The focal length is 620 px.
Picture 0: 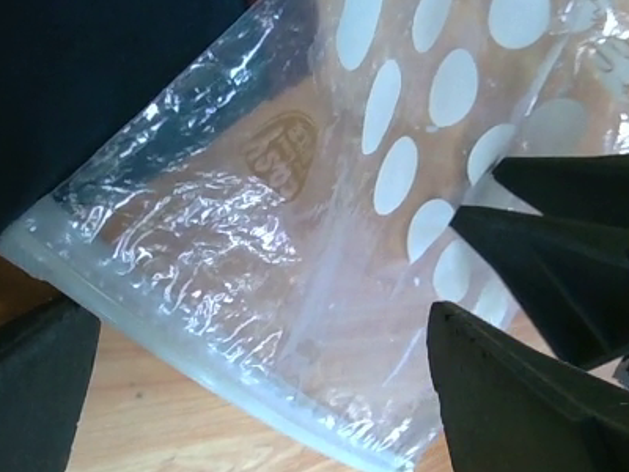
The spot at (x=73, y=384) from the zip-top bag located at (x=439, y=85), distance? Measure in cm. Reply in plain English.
The spot at (x=73, y=384) and the zip-top bag located at (x=439, y=85) sit about 16.7 cm from each other.
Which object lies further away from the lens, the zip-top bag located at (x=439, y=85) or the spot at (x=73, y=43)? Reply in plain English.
Of the zip-top bag located at (x=439, y=85) and the spot at (x=73, y=43), the one farther from the camera is the zip-top bag located at (x=439, y=85).
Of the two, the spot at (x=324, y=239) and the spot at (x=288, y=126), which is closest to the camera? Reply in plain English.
Comparing the spot at (x=324, y=239) with the spot at (x=288, y=126), the nearer to the camera is the spot at (x=288, y=126).
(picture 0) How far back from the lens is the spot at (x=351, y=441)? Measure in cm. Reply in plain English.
In camera coordinates, the spot at (x=351, y=441) has a depth of 26.4 cm.
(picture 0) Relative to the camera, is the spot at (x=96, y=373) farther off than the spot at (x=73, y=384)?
yes
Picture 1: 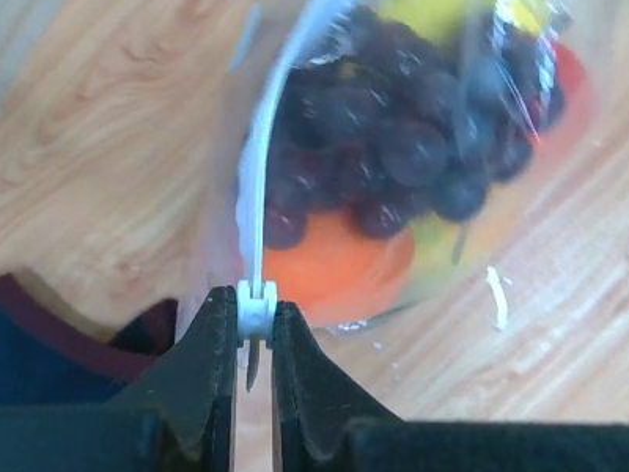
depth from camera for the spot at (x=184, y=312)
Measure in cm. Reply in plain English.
The camera depth at the spot at (x=184, y=312) is 35.3 cm.
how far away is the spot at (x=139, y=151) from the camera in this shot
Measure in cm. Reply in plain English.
Measured from the camera, the spot at (x=139, y=151) is 36.9 cm away.
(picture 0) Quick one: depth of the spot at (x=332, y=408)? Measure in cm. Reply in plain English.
Along the camera's viewing axis, the spot at (x=332, y=408) is 25.2 cm out.
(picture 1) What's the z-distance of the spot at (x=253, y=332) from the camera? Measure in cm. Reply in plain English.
The spot at (x=253, y=332) sits 13.4 cm from the camera.
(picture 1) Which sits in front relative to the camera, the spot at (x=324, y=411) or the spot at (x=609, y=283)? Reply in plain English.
Of the spot at (x=609, y=283) and the spot at (x=324, y=411), the one nearer the lens is the spot at (x=324, y=411).
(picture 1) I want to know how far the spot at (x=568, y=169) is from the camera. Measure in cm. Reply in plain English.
The camera is separated from the spot at (x=568, y=169) by 36.2 cm.
